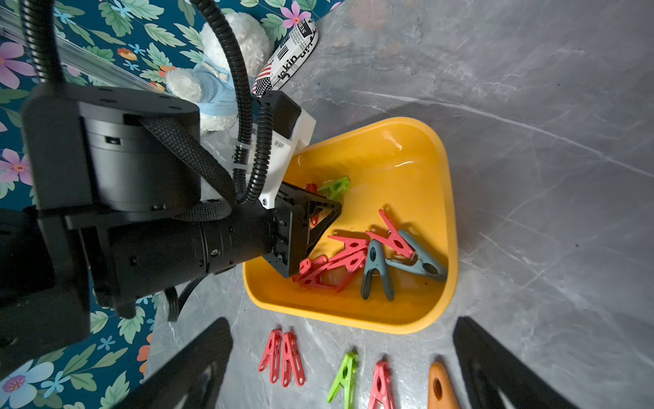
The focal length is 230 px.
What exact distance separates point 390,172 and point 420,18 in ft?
0.624

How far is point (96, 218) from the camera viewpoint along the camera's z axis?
0.102 meters

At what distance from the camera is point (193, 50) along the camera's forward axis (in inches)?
20.65

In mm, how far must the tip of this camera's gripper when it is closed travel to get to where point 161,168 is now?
106

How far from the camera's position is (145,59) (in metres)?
0.552

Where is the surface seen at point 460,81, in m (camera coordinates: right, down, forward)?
(0.132, -0.117, 0.243)

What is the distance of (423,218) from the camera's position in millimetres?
231

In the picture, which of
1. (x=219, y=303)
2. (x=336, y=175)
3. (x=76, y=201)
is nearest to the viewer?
(x=76, y=201)

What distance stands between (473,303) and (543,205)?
93 millimetres

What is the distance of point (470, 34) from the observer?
246 mm

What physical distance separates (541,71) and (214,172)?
0.907 ft

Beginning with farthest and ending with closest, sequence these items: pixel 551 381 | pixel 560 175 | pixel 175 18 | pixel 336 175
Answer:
pixel 175 18 > pixel 336 175 > pixel 560 175 > pixel 551 381

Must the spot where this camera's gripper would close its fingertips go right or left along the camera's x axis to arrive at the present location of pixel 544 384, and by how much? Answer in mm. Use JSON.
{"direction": "right", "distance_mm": 54}

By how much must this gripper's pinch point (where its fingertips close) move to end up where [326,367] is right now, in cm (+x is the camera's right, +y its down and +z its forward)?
(-1.1, 12.9, 16.7)

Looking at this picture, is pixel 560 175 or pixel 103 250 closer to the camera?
pixel 103 250

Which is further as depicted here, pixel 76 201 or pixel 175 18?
pixel 175 18

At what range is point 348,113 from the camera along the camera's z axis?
0.323m

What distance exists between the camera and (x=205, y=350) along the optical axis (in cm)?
8.4

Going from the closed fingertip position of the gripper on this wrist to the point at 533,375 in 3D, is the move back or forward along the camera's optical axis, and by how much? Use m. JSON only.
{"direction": "back", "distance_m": 0.032}

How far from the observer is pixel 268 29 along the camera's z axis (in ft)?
1.512

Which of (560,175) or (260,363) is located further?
(260,363)

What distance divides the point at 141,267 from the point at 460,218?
241mm

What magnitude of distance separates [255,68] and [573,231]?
50.1 centimetres

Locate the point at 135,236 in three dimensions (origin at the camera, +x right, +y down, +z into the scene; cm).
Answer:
(-10.7, 1.9, 12.2)

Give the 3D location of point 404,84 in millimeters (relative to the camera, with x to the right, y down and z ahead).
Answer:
(84, -131, 281)

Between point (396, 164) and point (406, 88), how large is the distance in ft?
0.305

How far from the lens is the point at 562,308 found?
0.165 m
